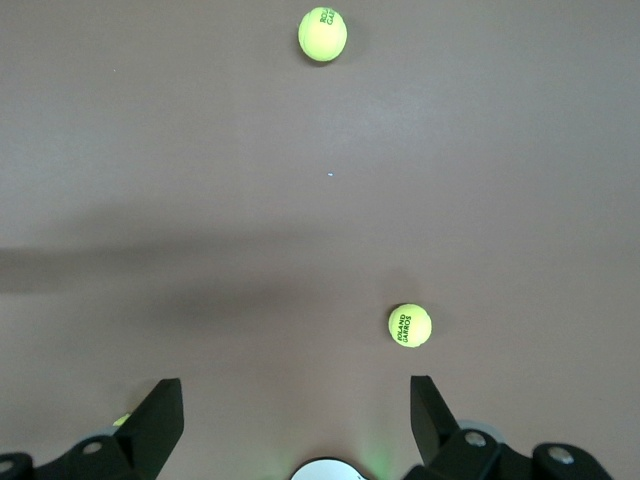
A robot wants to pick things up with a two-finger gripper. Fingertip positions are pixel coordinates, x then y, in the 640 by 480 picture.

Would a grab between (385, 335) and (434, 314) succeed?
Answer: Yes

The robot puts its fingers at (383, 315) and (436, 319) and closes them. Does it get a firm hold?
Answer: Yes

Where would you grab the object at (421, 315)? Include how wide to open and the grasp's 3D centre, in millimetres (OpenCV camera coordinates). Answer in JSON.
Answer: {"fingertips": [[385, 334], [431, 310]], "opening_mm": 86, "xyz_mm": [142, 134, 638]}

